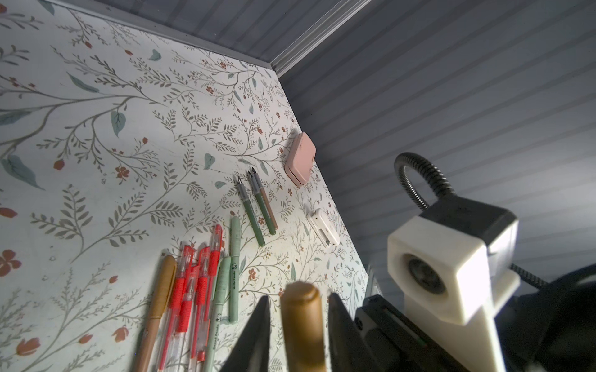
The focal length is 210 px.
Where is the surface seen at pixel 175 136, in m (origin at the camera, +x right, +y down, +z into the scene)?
(-0.177, -0.067, 0.301)

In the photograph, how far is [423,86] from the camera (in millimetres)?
551

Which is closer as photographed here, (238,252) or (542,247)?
(238,252)

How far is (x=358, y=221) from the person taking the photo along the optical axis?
73.2cm

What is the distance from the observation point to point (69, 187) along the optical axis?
19.5 centimetres

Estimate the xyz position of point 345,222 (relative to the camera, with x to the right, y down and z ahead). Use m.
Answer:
(0.172, 0.122, 0.753)

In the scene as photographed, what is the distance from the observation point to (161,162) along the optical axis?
0.892 feet

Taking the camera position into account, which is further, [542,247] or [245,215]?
[542,247]

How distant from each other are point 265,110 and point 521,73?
590mm

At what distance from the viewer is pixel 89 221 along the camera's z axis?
0.650 feet

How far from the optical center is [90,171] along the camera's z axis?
211mm

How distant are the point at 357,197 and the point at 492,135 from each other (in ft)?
1.231

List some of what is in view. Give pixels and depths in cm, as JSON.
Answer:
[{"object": "pink case", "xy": [300, 157], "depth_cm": 52.4}]

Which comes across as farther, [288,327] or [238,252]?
[238,252]

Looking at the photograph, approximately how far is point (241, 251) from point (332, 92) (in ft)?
1.736

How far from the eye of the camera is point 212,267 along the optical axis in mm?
273

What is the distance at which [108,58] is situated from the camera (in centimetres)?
26.0

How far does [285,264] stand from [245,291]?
0.344ft
